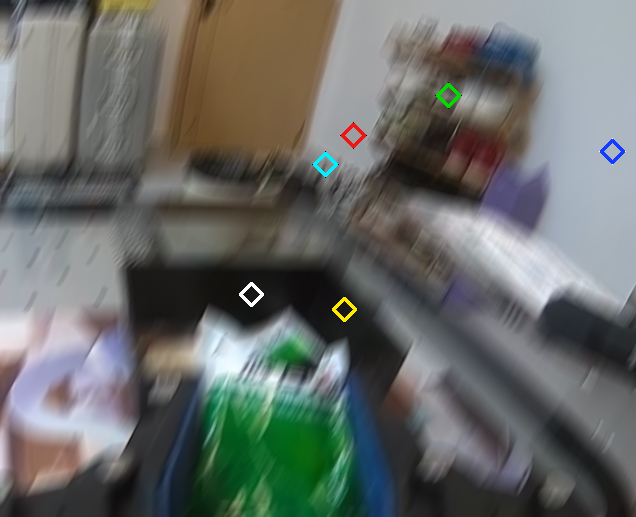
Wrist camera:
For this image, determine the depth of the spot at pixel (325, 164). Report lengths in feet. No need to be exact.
Approximately 7 feet.
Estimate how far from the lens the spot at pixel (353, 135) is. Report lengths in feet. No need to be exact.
Roughly 7 feet from the viewpoint.
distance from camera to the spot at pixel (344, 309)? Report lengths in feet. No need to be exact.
1 foot from the camera.
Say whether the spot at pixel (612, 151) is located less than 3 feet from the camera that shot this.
No
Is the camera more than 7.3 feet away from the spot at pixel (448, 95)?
No
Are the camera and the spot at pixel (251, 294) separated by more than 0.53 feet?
Yes
